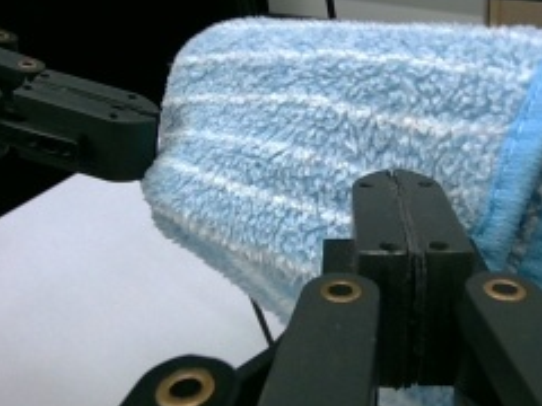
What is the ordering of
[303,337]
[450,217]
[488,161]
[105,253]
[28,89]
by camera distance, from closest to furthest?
[303,337], [450,217], [488,161], [28,89], [105,253]

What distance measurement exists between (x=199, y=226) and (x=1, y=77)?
8.8 cm

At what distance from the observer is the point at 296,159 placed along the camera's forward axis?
143 millimetres

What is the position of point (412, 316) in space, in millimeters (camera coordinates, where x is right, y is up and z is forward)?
(23, -18, 77)

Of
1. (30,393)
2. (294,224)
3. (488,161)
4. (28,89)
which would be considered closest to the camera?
(488,161)

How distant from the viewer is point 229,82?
159mm

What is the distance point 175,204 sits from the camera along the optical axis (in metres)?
0.161

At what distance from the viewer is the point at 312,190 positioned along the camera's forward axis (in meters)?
0.140

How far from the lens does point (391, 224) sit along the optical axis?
8.2cm

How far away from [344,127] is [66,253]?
1.610 feet

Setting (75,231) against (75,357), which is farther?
(75,231)

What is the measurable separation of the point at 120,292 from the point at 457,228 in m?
0.456

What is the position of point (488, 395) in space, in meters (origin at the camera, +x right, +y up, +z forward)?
(0.030, -0.027, 0.065)

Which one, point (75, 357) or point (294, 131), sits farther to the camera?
point (75, 357)

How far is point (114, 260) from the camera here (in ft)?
1.754

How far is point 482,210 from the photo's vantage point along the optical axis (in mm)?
104

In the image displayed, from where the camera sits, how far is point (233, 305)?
1.473 feet

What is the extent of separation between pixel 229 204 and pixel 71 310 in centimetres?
39.5

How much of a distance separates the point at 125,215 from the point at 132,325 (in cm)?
16.6

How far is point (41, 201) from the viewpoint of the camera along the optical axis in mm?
651

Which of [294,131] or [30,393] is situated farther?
[30,393]

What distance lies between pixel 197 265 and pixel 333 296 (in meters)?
0.441

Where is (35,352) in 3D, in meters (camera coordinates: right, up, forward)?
(-0.198, -0.128, 0.463)
